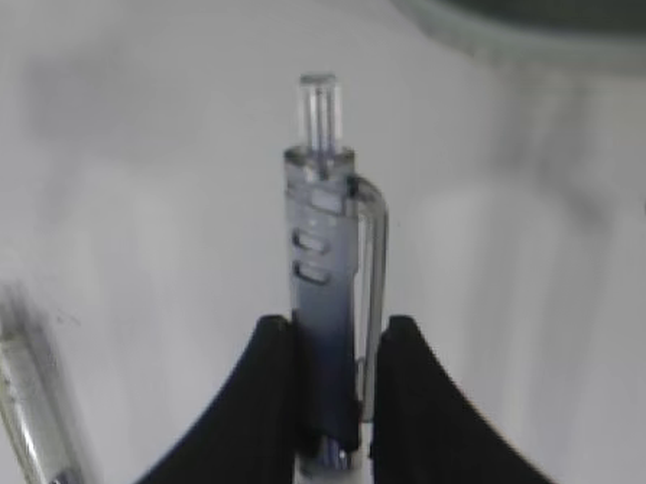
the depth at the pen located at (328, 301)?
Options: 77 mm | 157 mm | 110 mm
110 mm
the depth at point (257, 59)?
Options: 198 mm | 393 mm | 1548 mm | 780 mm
198 mm
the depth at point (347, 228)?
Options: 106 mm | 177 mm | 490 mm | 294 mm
106 mm
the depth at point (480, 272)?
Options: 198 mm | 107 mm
198 mm
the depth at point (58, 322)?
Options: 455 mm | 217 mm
217 mm
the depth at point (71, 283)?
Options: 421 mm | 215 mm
215 mm
